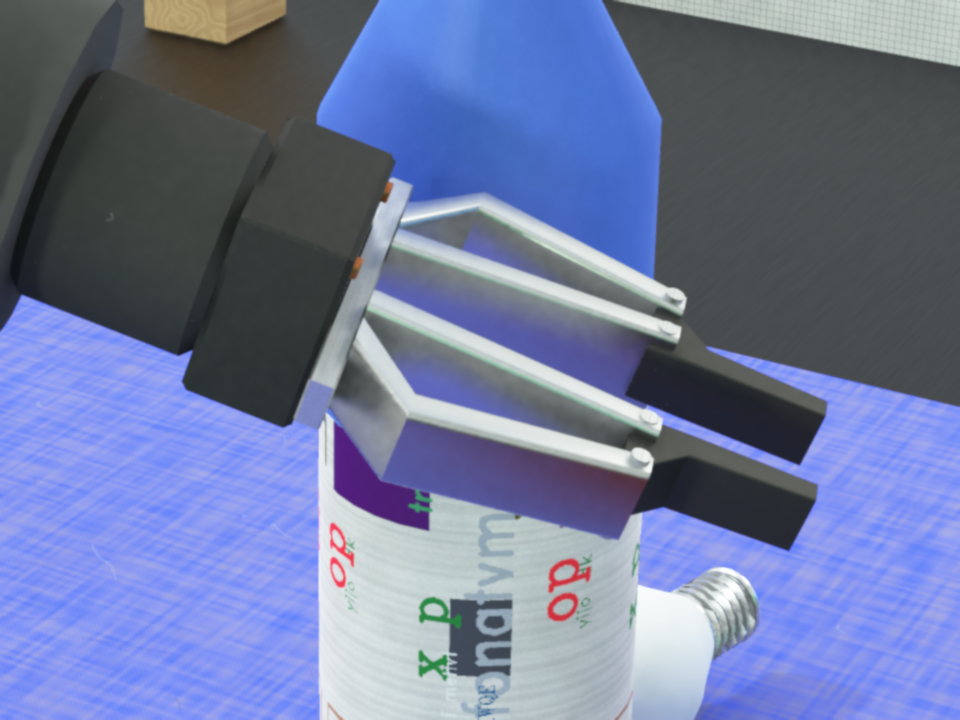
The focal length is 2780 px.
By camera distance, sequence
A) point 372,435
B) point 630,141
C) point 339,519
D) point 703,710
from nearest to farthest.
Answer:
point 372,435 < point 630,141 < point 339,519 < point 703,710

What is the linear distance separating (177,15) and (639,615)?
273.2cm

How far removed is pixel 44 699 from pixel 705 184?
2246mm

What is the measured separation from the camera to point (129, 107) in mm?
601

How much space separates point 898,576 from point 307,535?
0.208 metres

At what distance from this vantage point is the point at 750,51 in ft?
11.457

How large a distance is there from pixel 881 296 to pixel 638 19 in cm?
89.4

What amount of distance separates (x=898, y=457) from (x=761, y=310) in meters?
1.728

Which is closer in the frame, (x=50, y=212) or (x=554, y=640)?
(x=50, y=212)

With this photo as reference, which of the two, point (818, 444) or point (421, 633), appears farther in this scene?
point (818, 444)

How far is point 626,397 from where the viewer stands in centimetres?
64.3

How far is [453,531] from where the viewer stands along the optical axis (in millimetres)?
713

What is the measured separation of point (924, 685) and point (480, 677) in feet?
0.749

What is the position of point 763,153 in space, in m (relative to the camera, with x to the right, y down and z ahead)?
(0.323, -0.235, 3.170)

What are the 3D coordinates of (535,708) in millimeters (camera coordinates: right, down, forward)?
(15, 92, 739)

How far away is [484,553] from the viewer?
715 millimetres

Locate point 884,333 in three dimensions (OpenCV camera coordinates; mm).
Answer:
(397, -26, 2731)

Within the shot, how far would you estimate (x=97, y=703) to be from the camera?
88.7cm

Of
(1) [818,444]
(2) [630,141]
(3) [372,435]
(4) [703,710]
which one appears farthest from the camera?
(1) [818,444]

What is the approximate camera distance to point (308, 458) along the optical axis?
1.043 m

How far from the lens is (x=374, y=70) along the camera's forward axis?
0.686 meters

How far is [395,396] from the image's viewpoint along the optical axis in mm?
581

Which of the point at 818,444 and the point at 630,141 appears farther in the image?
the point at 818,444
